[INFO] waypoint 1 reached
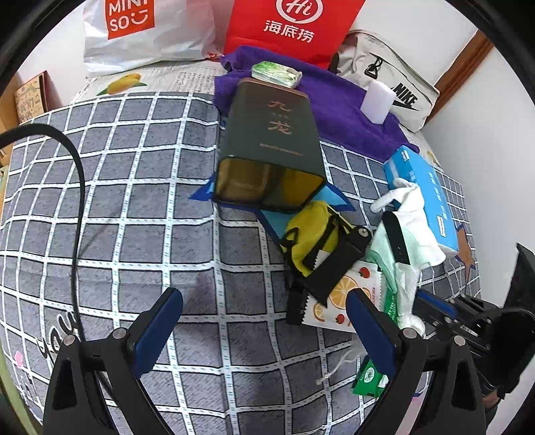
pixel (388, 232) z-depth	162 millimeters.
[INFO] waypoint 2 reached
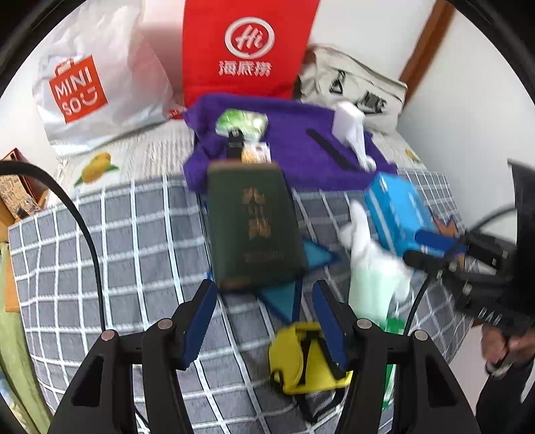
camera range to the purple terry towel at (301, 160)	307 millimeters.
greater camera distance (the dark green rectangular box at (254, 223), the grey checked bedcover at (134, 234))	The grey checked bedcover.
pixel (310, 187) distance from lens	274 millimeters.
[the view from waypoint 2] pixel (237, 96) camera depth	325 millimeters.
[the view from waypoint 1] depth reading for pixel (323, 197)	209 millimeters.
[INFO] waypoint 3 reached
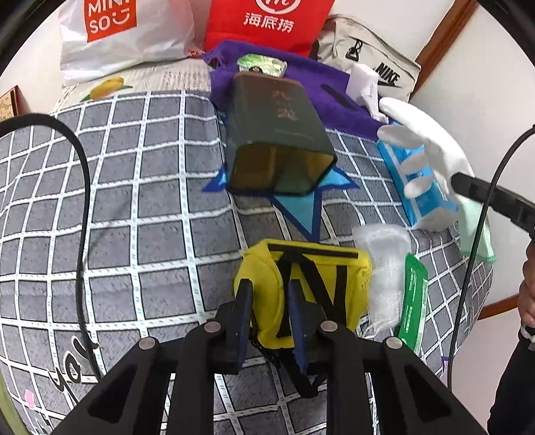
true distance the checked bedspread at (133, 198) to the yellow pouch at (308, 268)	149 millimeters.
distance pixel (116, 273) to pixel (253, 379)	121 millimeters.
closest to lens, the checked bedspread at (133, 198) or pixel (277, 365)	Pixel (277, 365).
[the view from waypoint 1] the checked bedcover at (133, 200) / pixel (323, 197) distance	184 millimeters.
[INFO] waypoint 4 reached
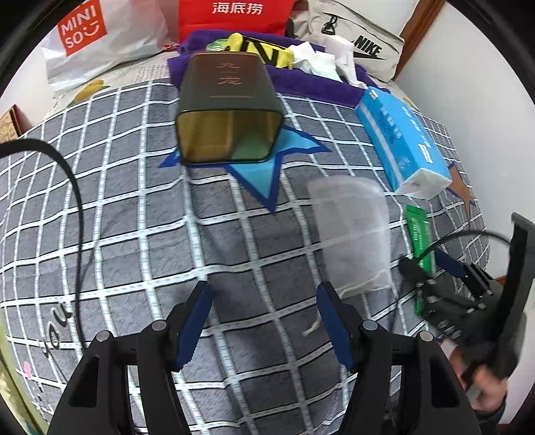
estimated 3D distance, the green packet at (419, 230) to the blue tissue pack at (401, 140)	108 millimeters.
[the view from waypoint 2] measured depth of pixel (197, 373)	152 millimeters.
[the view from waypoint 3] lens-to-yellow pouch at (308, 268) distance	138 millimeters.
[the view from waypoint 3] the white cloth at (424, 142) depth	134 millimeters.
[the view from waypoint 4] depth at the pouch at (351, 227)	171 millimeters.
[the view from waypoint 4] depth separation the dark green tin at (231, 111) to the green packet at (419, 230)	75 millimeters.
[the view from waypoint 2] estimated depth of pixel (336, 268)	235 millimeters.
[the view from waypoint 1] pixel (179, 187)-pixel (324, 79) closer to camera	Pixel (179, 187).
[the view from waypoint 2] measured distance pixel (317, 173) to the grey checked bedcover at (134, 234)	237 millimeters.
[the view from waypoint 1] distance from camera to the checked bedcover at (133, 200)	152 millimeters.
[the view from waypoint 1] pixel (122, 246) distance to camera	135 millimeters.
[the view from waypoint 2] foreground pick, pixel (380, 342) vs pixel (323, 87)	Pixel (380, 342).
